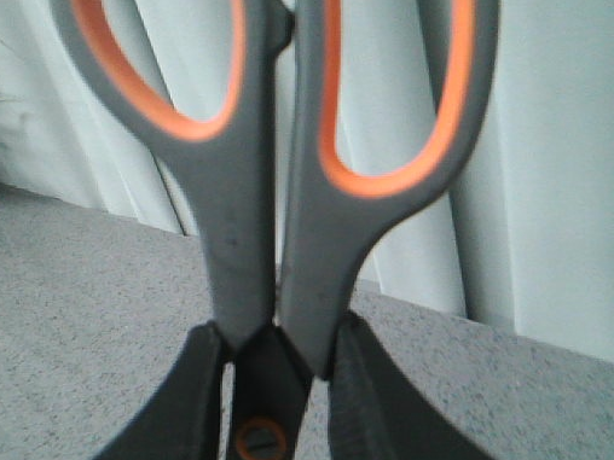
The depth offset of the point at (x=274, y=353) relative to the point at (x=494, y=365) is -33.1 cm.
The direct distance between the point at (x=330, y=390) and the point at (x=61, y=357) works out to 48.8 cm.
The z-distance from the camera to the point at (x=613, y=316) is 42.0 cm.
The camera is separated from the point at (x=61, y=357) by 54.1 cm.
